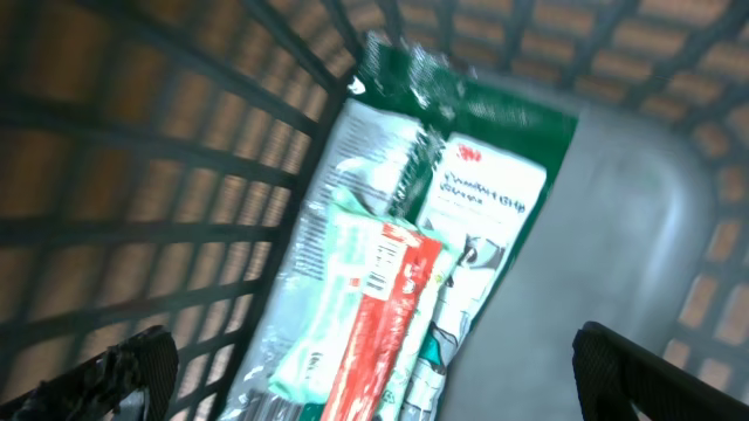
is the packets @ (398,294) down or up from the basket @ (177,153) in the frame
=> Down.
Pick the basket @ (177,153) as your reference: is the packets @ (398,294) to the left or to the right in the frame?
=> Right.
Would a 4 cm advance of the gripper leave its fingertips short of the spot where they're even with the packets @ (398,294)?
=> Yes.
